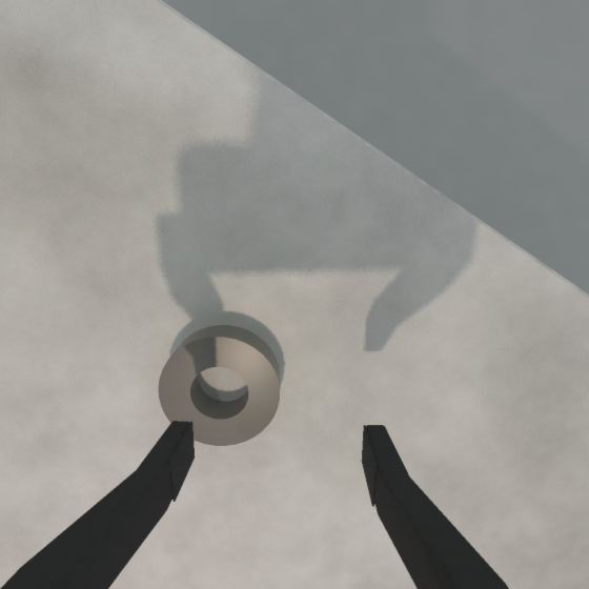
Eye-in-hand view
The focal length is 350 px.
(1) Range to pixel (x=532, y=415) in millimeters?
Solution: Relative to the camera, pixel (x=532, y=415) sits at a depth of 226 millimetres.
(2) How far does pixel (x=496, y=346) sit from pixel (x=522, y=2) in millimeters?
Solution: Measured point to point, pixel (x=522, y=2) and pixel (x=496, y=346) are 1001 millimetres apart.
(3) What is the distance between the camera and pixel (x=347, y=98) in millimeters?
Solution: The camera depth at pixel (x=347, y=98) is 849 millimetres.
